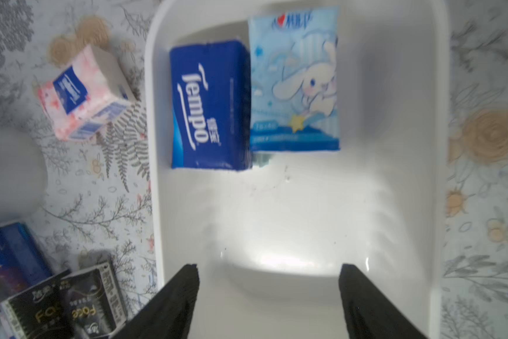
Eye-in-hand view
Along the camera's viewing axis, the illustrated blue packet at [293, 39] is 10 centimeters out.
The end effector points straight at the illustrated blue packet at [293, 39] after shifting 1 centimeter to the right and 10 centimeters up.
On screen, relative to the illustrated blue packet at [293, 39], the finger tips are lower.
